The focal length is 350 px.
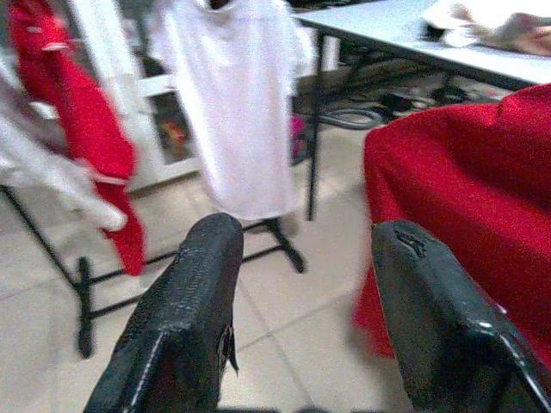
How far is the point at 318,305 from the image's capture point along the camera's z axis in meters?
1.026

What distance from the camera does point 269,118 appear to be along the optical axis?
0.882m

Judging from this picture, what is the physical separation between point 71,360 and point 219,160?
665mm

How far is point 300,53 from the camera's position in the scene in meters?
0.786

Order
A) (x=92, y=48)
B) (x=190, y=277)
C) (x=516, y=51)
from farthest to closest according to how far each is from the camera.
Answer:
(x=92, y=48), (x=516, y=51), (x=190, y=277)

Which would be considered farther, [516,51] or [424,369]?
[516,51]

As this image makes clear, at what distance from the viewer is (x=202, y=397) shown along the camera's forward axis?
0.067 meters

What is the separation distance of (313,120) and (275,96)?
22.5 cm

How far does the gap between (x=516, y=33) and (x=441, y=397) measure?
701 millimetres

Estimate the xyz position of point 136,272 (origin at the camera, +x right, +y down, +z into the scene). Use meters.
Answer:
(-0.392, 0.177, 0.972)

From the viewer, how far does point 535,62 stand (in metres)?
0.544

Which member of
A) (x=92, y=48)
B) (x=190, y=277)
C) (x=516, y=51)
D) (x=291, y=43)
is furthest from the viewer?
(x=92, y=48)

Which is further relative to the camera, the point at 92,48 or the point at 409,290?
the point at 92,48

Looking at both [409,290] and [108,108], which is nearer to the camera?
[409,290]

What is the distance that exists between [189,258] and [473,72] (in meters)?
0.617

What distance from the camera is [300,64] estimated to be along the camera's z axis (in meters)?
0.792

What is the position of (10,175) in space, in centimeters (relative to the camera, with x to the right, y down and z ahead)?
(-52.7, -6.7, 68.8)

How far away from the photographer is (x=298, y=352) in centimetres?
92.3

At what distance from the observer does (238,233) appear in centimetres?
9.3

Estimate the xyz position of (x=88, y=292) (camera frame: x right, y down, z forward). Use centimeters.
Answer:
(-56.9, 25.4, 104.9)

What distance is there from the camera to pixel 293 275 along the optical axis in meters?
1.114

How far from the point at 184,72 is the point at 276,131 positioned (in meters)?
0.273

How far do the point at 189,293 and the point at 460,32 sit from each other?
73.1cm
